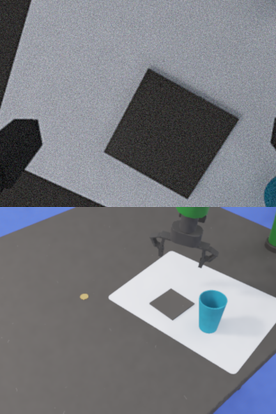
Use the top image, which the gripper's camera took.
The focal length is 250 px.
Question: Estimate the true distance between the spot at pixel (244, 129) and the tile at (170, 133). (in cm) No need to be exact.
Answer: Around 7cm.

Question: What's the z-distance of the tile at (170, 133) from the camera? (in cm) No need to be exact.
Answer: Around 23cm.

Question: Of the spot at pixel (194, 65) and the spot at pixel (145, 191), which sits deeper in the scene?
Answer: The spot at pixel (145, 191).

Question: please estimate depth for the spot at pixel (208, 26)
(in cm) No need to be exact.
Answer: Around 20cm.

